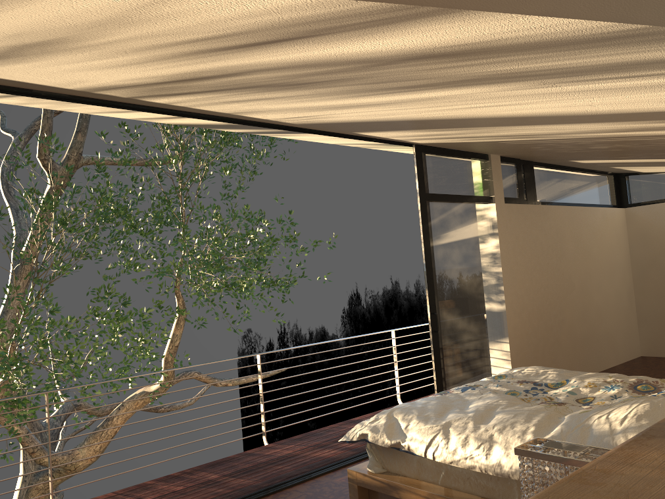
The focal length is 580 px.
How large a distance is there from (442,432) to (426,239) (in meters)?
2.34

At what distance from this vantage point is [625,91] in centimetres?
265

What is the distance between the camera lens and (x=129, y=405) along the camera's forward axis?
1076cm

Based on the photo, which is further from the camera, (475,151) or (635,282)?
(635,282)

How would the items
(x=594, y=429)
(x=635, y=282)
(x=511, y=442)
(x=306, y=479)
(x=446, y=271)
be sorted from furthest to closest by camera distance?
(x=635, y=282), (x=446, y=271), (x=306, y=479), (x=511, y=442), (x=594, y=429)

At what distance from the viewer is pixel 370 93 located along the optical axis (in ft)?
9.57

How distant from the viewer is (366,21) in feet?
5.93

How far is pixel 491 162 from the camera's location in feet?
18.7

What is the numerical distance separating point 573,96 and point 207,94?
6.18ft

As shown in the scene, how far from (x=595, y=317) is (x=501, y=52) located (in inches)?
218

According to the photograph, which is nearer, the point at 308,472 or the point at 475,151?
the point at 308,472

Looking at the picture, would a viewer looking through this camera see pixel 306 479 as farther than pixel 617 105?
Yes

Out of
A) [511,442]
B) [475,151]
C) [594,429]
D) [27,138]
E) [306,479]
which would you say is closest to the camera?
[594,429]

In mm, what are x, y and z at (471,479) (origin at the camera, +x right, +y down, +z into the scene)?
(670, 1111, 2789)

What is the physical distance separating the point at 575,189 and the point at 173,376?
7.34 metres

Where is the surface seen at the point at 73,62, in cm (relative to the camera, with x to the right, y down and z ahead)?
(-109, -79, 252)

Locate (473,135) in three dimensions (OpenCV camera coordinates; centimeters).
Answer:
(108, -87, 439)

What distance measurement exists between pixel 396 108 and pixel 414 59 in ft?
3.57

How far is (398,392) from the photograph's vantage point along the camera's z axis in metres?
6.12

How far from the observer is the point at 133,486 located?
4282 mm

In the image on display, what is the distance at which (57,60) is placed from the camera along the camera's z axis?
2.51m

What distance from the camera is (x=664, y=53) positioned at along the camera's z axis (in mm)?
2006

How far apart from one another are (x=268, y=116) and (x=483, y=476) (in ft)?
8.14
